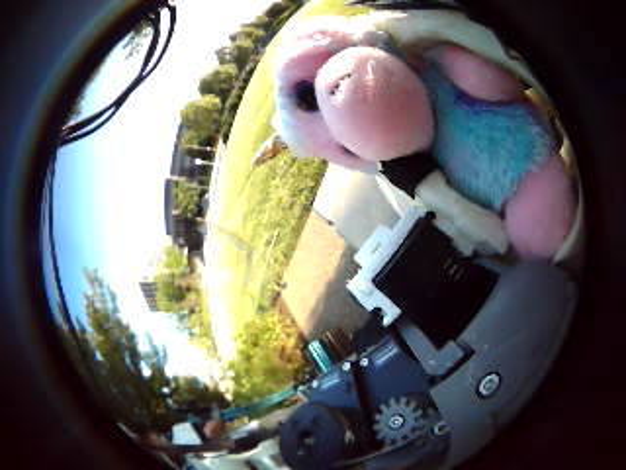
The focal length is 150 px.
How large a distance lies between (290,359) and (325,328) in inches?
29.61

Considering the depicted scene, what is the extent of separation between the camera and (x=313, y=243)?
1530 millimetres

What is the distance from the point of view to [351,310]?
1.15 m

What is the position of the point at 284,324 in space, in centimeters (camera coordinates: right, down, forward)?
(-39.6, 131.4, 189.7)

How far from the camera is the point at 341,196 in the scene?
55.8cm

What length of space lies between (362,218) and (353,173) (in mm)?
171

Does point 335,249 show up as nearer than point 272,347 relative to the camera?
Yes

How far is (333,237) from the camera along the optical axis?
1323 mm

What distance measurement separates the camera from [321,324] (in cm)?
141.9

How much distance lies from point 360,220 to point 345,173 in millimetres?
194

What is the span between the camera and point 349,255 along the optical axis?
1.18 meters

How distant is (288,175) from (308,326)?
1.91 m

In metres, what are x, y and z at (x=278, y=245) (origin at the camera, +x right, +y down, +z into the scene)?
(-0.469, 0.195, 2.046)

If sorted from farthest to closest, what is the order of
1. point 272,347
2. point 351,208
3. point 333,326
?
point 272,347, point 333,326, point 351,208

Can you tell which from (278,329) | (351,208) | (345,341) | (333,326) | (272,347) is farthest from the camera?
(278,329)

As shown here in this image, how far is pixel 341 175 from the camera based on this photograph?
55.5 centimetres

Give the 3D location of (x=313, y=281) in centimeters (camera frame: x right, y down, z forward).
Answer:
(1.6, 51.6, 151.9)

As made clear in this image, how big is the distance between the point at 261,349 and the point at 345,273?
145.9cm

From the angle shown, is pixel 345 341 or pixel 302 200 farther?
pixel 302 200

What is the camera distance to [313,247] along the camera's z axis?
1.53 metres

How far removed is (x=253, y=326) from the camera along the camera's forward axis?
176.2 cm

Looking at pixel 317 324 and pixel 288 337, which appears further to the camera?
pixel 288 337

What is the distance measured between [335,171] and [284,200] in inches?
57.39
